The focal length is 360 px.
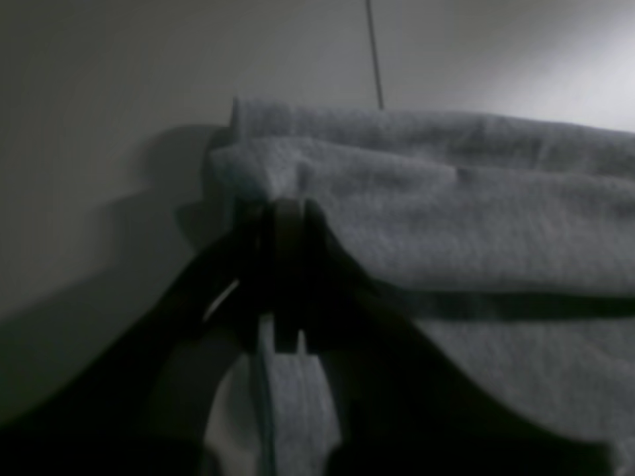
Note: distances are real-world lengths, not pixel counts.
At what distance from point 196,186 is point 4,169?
0.195 ft

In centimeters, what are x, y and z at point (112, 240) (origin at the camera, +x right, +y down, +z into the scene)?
(-6.7, 0.1, 11.1)

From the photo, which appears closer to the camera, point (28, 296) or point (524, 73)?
point (28, 296)

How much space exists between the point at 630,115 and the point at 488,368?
0.15 m

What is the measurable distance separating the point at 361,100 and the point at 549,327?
123 millimetres

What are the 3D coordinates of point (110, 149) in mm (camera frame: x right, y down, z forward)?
(-70, -30, 116)

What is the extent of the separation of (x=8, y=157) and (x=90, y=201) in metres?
0.03

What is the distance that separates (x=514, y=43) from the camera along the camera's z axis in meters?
0.18

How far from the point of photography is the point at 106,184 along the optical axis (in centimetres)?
11.3

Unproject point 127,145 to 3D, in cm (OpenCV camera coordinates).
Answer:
(-6.5, -3.2, 11.8)

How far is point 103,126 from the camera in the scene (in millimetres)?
116

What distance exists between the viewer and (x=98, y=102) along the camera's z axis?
117 millimetres

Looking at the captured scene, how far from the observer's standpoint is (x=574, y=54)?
0.19m

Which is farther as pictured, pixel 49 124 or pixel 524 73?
pixel 524 73

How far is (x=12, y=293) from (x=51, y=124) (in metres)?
0.06

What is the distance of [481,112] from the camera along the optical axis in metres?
0.16

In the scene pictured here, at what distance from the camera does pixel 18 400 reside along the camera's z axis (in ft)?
0.32

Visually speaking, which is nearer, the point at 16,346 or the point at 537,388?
the point at 16,346

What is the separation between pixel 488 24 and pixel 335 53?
81 millimetres

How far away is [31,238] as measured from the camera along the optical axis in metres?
0.10

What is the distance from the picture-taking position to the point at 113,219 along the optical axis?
0.11m
